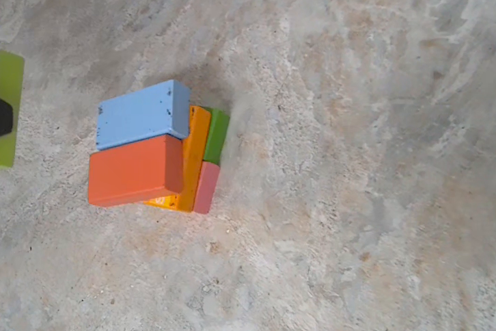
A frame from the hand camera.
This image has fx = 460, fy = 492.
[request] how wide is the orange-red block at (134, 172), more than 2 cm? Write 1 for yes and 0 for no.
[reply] 1
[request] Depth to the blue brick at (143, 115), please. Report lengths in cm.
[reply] Its depth is about 26.6 cm.
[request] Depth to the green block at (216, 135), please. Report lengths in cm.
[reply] Depth: 28.5 cm.
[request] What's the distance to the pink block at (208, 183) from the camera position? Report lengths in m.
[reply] Approximately 0.282 m.
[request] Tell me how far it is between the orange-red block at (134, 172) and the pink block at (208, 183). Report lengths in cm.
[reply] roughly 4.4 cm
